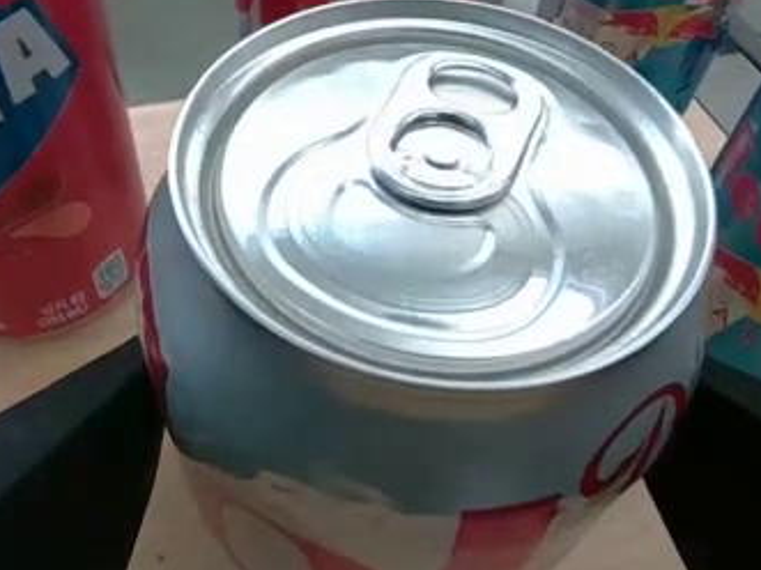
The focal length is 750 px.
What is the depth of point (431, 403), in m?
0.069
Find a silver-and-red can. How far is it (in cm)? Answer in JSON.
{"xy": [428, 299], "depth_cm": 7.4}
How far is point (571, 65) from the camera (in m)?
0.093
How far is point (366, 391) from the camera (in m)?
0.070
